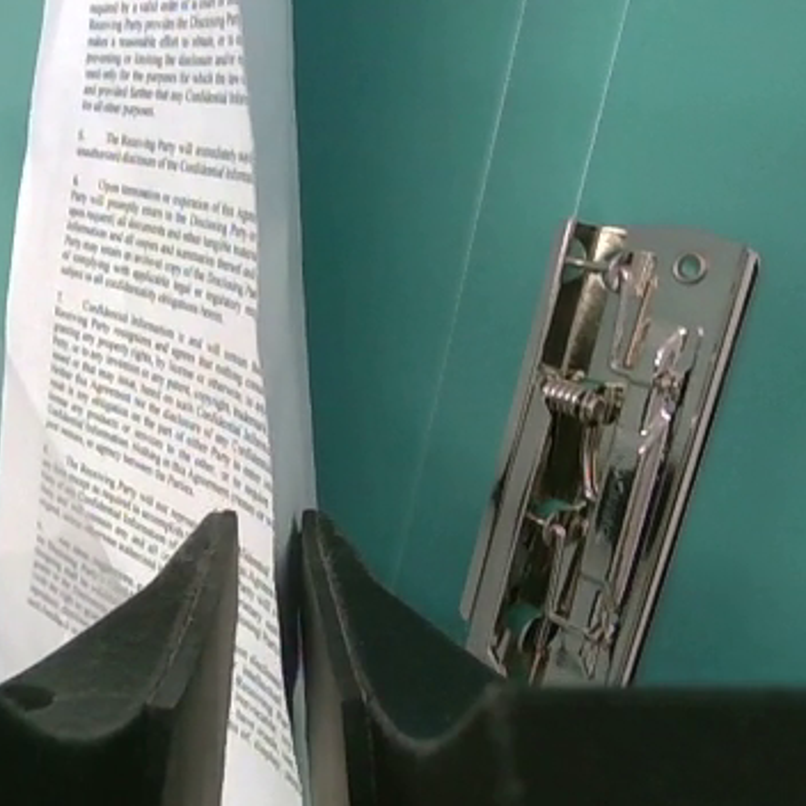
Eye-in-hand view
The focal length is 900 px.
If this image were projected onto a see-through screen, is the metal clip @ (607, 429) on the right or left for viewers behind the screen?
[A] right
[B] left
[B] left
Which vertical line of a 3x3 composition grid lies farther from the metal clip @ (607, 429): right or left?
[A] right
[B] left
[B] left
